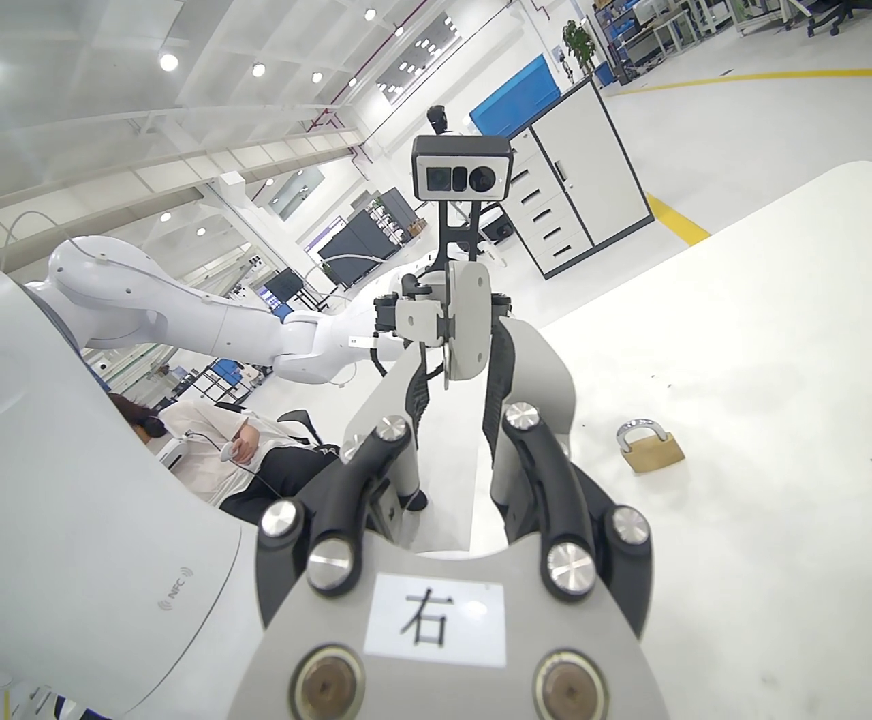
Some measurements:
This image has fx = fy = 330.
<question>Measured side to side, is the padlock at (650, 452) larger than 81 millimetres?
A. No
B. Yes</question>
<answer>A. No</answer>
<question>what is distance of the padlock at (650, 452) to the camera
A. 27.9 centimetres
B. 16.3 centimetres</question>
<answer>A. 27.9 centimetres</answer>
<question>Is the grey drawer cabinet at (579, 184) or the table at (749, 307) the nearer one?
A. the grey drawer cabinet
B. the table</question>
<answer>B. the table</answer>
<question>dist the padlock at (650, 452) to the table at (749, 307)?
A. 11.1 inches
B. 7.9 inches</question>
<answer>B. 7.9 inches</answer>
